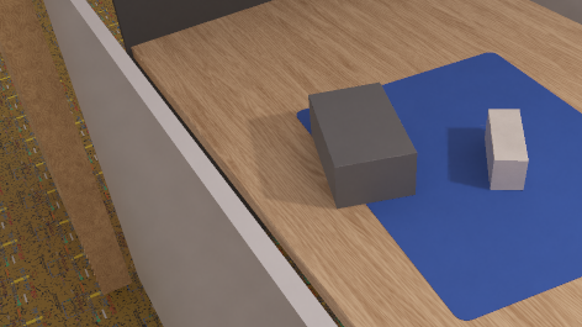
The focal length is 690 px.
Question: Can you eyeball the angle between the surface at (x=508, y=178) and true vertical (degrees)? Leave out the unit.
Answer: 0

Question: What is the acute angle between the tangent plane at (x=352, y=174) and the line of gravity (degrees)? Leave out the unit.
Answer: 0

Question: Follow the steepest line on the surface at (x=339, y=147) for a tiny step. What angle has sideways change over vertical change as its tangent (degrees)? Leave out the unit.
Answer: 90

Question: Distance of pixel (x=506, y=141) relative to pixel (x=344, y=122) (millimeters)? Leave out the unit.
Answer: 249

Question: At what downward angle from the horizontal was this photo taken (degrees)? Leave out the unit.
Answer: 37

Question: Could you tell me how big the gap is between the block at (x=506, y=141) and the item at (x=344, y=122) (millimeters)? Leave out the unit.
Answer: 114

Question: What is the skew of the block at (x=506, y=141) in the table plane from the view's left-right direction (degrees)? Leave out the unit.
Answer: 82

